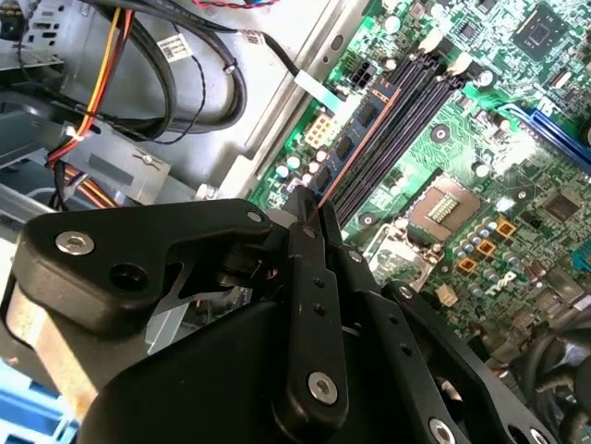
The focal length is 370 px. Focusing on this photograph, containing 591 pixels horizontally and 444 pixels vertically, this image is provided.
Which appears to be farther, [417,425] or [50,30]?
[50,30]

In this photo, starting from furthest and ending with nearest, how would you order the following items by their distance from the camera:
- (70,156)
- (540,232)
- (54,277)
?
1. (540,232)
2. (70,156)
3. (54,277)

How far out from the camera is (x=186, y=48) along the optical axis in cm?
21.8

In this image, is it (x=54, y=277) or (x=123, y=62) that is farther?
(x=123, y=62)

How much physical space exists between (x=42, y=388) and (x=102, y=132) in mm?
128

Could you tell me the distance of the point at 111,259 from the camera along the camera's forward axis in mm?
68

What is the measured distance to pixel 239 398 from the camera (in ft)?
0.20

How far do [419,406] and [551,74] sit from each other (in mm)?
231

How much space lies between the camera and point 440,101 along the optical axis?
0.22m

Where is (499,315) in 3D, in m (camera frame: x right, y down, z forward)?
(0.170, 0.078, 0.300)

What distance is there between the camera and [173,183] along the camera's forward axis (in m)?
0.26

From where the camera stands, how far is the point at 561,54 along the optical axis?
209 millimetres

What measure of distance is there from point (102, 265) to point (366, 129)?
12.4 centimetres

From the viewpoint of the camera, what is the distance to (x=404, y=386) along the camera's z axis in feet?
0.23

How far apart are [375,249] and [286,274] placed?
181 millimetres

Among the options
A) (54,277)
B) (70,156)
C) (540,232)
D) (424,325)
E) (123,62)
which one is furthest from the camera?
(540,232)

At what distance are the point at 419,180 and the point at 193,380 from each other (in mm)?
221

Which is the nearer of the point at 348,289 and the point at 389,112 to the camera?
the point at 348,289

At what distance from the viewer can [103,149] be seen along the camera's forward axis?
0.20 m

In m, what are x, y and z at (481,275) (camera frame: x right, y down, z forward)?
(0.146, 0.042, 0.283)

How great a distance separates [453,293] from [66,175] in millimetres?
279

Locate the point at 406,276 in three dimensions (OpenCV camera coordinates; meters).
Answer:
(0.088, 0.043, 0.286)

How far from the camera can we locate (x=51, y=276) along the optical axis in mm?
61
